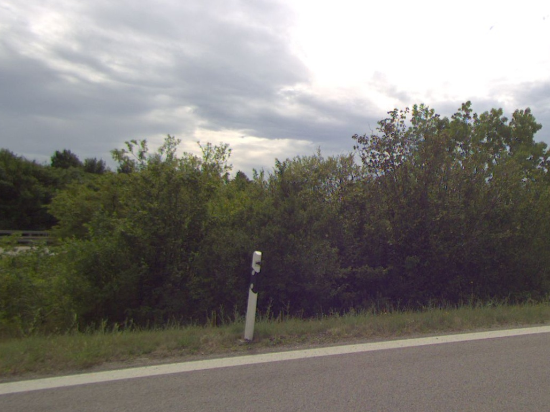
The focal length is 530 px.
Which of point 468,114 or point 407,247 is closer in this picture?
point 407,247

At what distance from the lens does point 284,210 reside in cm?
1161

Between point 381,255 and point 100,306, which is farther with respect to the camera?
point 381,255

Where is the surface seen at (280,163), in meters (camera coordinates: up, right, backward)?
(1.33, 0.22, -17.22)

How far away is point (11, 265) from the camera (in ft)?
46.0

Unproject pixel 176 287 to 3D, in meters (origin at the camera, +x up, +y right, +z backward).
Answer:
(-1.84, -2.25, -12.83)

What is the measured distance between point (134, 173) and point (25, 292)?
3.46 metres

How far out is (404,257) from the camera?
12.4 m

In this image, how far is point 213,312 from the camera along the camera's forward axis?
1206cm

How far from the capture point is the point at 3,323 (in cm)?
1183

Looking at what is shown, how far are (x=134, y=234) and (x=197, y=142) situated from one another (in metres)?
3.54

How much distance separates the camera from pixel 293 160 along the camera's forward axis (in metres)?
18.0

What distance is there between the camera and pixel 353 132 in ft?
44.7

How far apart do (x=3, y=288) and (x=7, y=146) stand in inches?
2238

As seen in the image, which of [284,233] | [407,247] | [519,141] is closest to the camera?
[284,233]

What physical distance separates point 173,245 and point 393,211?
5507 mm

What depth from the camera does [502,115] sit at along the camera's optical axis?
21.8 metres

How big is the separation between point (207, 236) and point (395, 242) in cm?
463

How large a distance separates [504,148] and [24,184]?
177ft

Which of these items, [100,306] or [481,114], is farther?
[481,114]

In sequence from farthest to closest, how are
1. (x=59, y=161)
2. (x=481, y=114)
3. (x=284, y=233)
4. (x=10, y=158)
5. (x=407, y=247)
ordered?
1. (x=59, y=161)
2. (x=10, y=158)
3. (x=481, y=114)
4. (x=407, y=247)
5. (x=284, y=233)

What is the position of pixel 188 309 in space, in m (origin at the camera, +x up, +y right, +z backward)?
(-2.25, -1.92, -12.30)

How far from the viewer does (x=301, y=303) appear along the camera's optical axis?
1179cm
